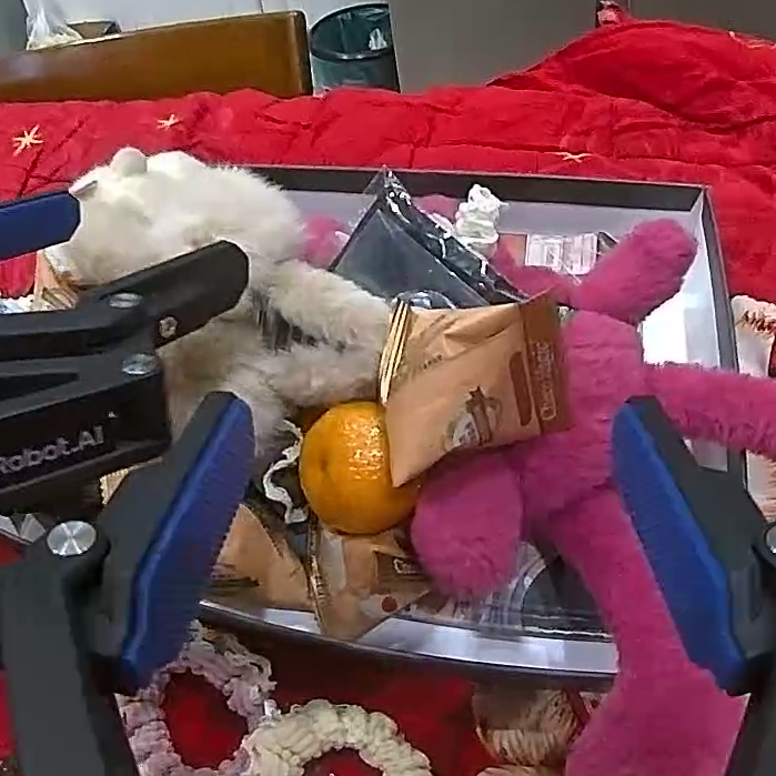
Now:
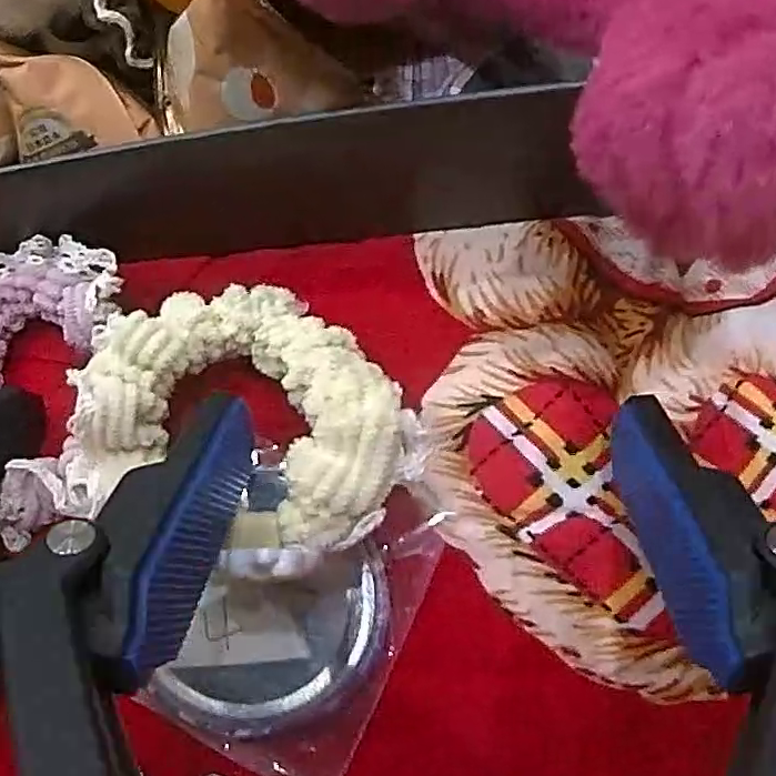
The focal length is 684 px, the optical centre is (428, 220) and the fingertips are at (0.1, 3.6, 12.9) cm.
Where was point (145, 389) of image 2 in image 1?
[294, 766]
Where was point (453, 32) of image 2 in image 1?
[536, 541]
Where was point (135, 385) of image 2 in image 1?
[288, 763]
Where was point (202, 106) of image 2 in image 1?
[346, 609]
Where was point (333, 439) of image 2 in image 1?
out of view
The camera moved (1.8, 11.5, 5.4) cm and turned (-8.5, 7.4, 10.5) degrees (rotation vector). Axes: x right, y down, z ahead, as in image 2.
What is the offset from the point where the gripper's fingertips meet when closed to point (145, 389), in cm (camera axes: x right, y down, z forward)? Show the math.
Same point in image 1: (294, 766)
Lens distortion: too large to triangulate
Depth by eye ≈ 11.6 cm
Right of the camera ≈ -5.2 cm
Down from the camera ≈ 3.1 cm
Offset = (right, down, depth) - fingertips = (-5.2, 3.1, 11.6) - (0.1, 3.6, 12.9) = (-5.3, -0.5, -1.3) cm
Would the fingertips close on that exact spot? no
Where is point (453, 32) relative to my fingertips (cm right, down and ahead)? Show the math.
Same point in image 1: (536, 541)
Lens distortion: too large to triangulate
Depth by eye ≈ 16.4 cm
Right of the camera = (x - centre x) · depth / focal length = (453 - 428) · 16.4 / 684 = 0.6 cm
Down from the camera = (y - centre y) · depth / focal length = (32 - 220) · 16.4 / 684 = -4.5 cm
Offset = (right, down, depth) - fingertips = (0.6, -4.5, 16.4) - (0.1, 3.6, 12.9) = (0.5, -8.1, 3.5) cm
Would the fingertips close on that exact spot? no
